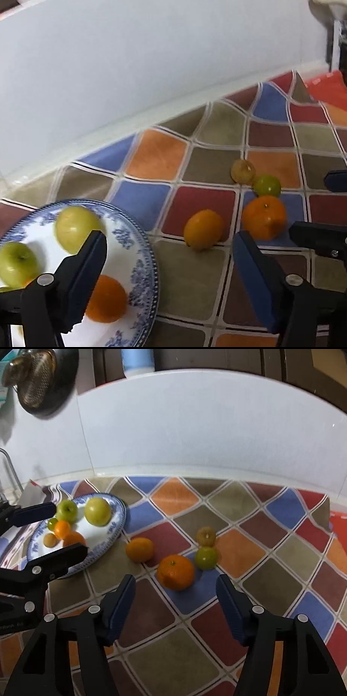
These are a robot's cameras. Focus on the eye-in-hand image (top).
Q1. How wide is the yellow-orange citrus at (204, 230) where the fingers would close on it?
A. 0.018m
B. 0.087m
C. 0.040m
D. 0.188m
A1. C.

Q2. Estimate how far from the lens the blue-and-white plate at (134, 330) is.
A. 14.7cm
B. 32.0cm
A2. A.

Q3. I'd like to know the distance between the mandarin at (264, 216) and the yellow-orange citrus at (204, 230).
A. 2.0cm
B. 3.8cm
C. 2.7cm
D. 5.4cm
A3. D.

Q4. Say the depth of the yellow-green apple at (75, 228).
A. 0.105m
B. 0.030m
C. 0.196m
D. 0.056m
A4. C.

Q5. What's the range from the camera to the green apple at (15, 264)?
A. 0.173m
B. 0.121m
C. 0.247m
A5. A.

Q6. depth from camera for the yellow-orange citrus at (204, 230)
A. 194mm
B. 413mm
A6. A.

